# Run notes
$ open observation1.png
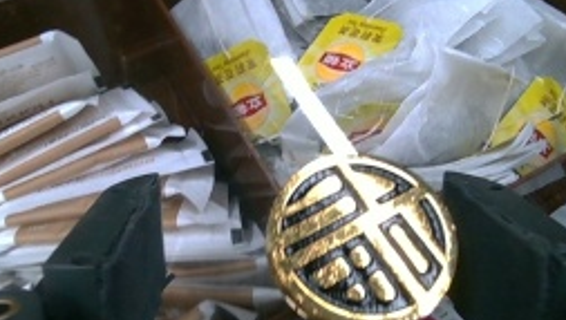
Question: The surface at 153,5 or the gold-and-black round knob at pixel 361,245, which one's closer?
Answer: the gold-and-black round knob at pixel 361,245

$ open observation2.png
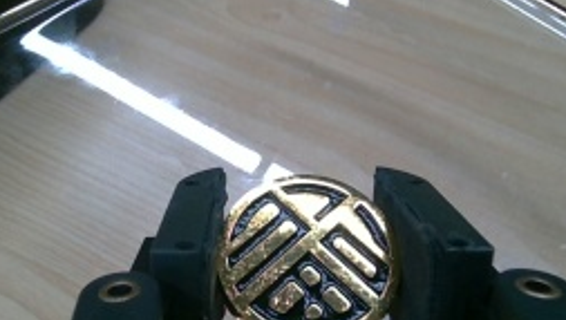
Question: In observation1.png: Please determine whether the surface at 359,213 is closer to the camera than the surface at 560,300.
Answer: no

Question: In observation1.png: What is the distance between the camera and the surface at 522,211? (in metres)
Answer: 0.083 metres

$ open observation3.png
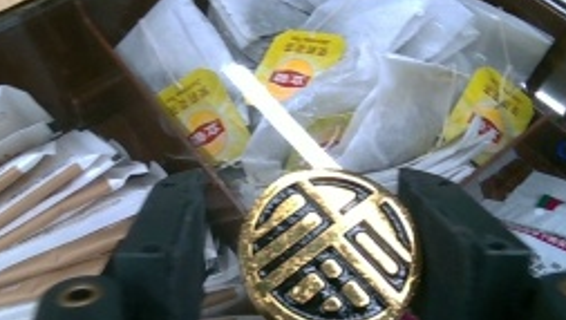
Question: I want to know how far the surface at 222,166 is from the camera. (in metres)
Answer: 0.158 metres

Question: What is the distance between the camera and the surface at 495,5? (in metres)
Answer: 0.179 metres

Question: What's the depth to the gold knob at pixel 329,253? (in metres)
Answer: 0.086 metres

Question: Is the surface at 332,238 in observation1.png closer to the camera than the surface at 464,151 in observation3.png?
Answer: yes

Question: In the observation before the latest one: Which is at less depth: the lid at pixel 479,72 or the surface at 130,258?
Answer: the surface at 130,258

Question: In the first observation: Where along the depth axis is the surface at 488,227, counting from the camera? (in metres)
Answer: 0.083 metres

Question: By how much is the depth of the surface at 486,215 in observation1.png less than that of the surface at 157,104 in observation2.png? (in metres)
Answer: 0.126 metres

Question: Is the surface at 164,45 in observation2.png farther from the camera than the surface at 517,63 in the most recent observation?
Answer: yes

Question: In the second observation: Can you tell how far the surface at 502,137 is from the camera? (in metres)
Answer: 0.201 metres

